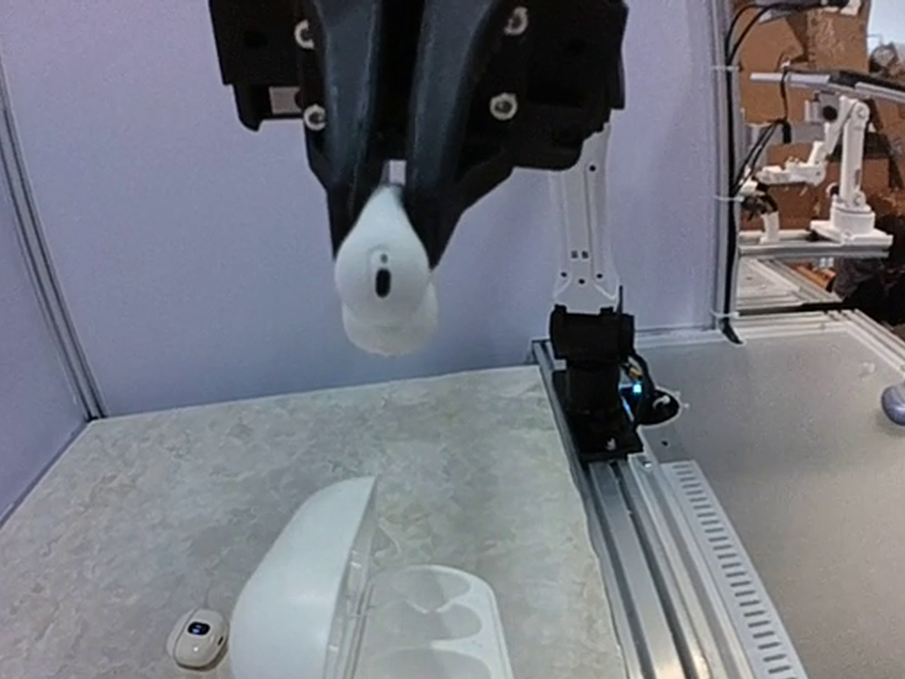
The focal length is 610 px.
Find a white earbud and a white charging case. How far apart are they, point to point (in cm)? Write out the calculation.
White earbud: pixel (382, 271), depth ≈ 7.7 cm
White charging case: pixel (382, 672), depth ≈ 7.6 cm
Difference in the image plane ≈ 5.3 cm
Depth difference = 7.7 - 7.6 = 0.1 cm
Total distance = √(difference in the image plane² + depth difference²) = √(5.3² + 0.1²) = 5.3 cm
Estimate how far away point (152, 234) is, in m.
0.799
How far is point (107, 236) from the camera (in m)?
0.801
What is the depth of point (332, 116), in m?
0.084
